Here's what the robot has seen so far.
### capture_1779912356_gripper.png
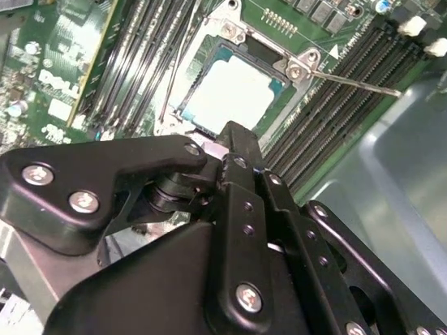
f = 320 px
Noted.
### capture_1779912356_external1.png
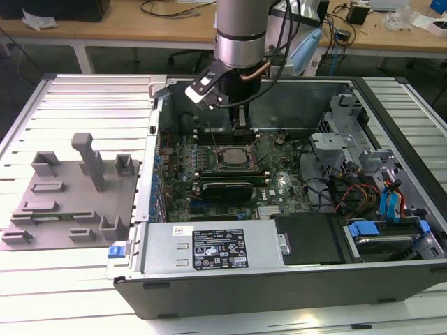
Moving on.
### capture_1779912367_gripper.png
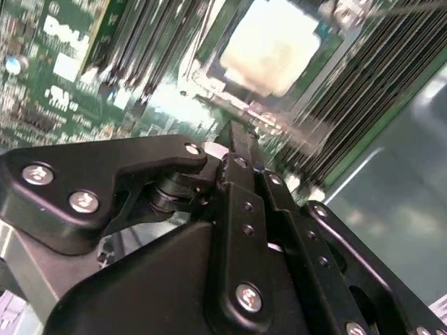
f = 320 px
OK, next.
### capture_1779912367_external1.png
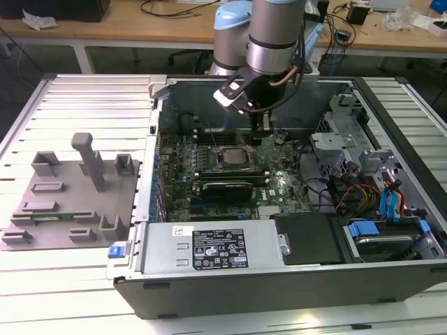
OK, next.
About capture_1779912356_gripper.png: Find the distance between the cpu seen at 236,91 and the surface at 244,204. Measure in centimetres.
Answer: 12.1cm
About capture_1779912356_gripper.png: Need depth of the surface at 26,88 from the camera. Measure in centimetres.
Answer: 20.7cm
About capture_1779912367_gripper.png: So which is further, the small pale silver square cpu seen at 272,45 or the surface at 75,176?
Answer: the small pale silver square cpu seen at 272,45
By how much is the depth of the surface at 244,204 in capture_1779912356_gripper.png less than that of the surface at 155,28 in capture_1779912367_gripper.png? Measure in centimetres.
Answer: 8.1cm
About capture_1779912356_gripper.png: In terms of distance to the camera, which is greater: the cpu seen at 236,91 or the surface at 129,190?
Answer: the cpu seen at 236,91
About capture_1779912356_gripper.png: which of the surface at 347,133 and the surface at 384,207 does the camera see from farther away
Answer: the surface at 347,133
